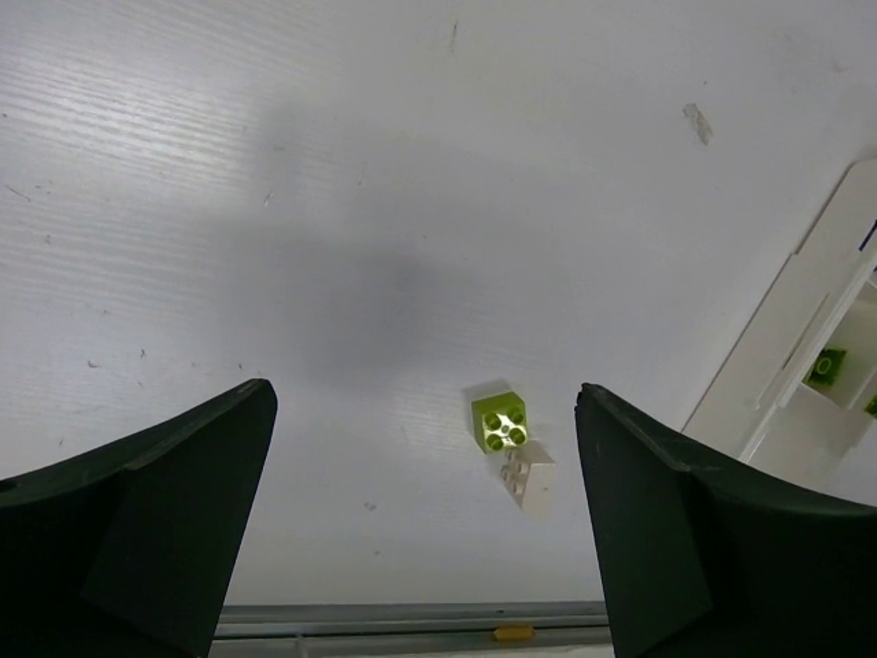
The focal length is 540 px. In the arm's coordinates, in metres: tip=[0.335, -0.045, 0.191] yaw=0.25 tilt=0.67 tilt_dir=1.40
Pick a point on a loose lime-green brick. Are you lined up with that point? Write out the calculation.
Loose lime-green brick: at (500, 420)
Spot straight below the gripper: (334, 281)
Offset right in the image ≈ 0.101 m
Offset up in the image ≈ -0.093 m
Image right, in the arm's axes = (cos(yaw), sin(yaw)) = (cos(0.25), sin(0.25)) = (0.969, 0.247)
Image up, in the arm's axes = (-sin(yaw), cos(yaw)) = (-0.247, 0.969)
Move = offset right · image right + offset up · image up = 0.101 · (0.969, 0.247) + (-0.093) · (-0.247, 0.969) = (0.121, -0.065) m
Target = tip + move = (0.335, -0.045) + (0.121, -0.065) = (0.456, -0.110) m
Distance to move = √(0.121² + (-0.065)²) = 0.137 m
Lined up (within 0.02 m)? 0.137 ≥ 0.02, so no
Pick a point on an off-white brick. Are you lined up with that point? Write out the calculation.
Off-white brick: at (532, 480)
Spot straight below the gripper: (334, 281)
Offset right in the image ≈ 0.123 m
Offset up in the image ≈ -0.137 m
Image right, in the arm's axes = (cos(yaw), sin(yaw)) = (cos(0.25), sin(0.25)) = (0.969, 0.247)
Image up, in the arm's axes = (-sin(yaw), cos(yaw)) = (-0.247, 0.969)
Move = offset right · image right + offset up · image up = 0.123 · (0.969, 0.247) + (-0.137) · (-0.247, 0.969) = (0.153, -0.102) m
Target = tip + move = (0.335, -0.045) + (0.153, -0.102) = (0.488, -0.147) m
Distance to move = √(0.153² + (-0.102)²) = 0.184 m
Lined up (within 0.02 m)? 0.184 ≥ 0.02, so no
